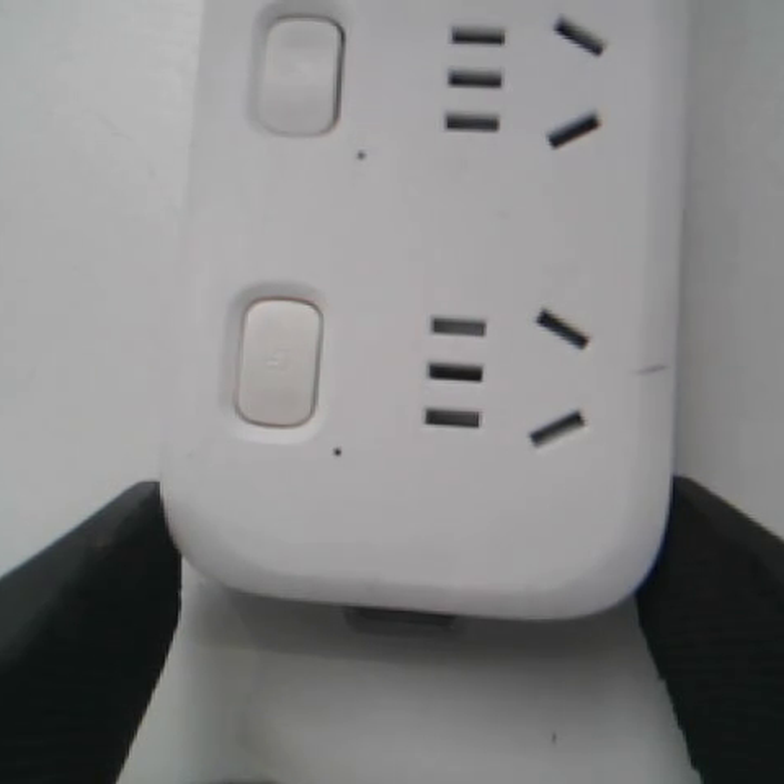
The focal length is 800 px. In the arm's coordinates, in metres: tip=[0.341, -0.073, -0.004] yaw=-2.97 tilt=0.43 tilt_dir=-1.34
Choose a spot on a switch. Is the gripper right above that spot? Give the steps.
Switch: pixel (298, 90)
Where the gripper would land: (416, 569)
Gap right in the picture ≈ -0.017 m
Gap up in the picture ≈ 0.070 m
Picture right, in the arm's axes = (cos(yaw), sin(yaw)) = (cos(-2.97), sin(-2.97)) = (-0.985, -0.171)
Picture up, in the arm's axes = (-sin(yaw), cos(yaw)) = (0.171, -0.985)
Move = gap right * picture right + gap up * picture up = -0.017 * (-0.985, -0.171) + 0.070 * (0.171, -0.985) = (0.029, -0.066) m
Goal = tip + move = (0.341, -0.073) + (0.029, -0.066) = (0.370, -0.139) m
Length of the move = sqrt(0.029^2 + (-0.066)^2) = 0.072 m
Lined up (within 0.02 m)? 0.072 >= 0.02, so no
